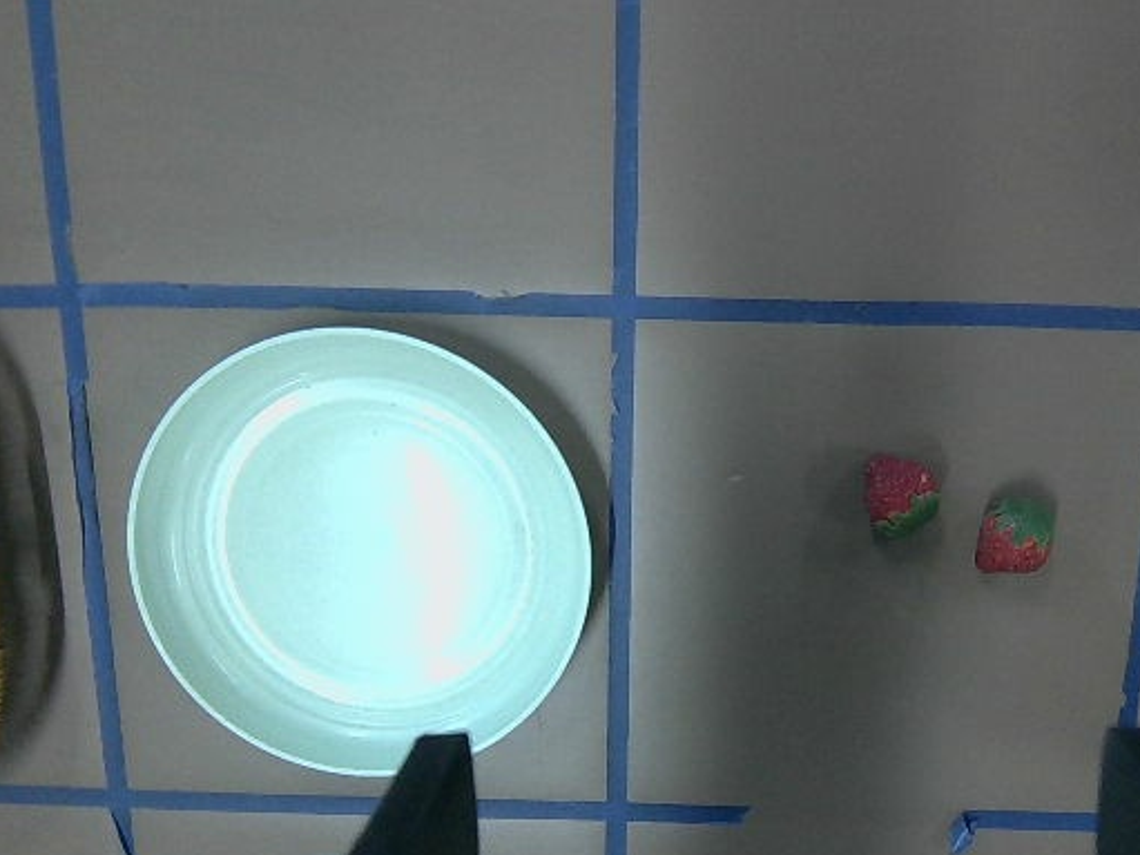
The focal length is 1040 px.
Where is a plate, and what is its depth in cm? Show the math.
Location: (362, 556)
Endpoints: (138, 607), (576, 490)
Size in the image = sqrt((576 - 138)^2 + (607 - 490)^2) = 453 px
Real size: about 19.8 cm
Depth = focal length * real size / size in the image = 1040 * 19.8 / 453 = 45.5 cm
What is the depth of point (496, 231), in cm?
43.7
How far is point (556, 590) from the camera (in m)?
0.46
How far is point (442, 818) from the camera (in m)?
0.13
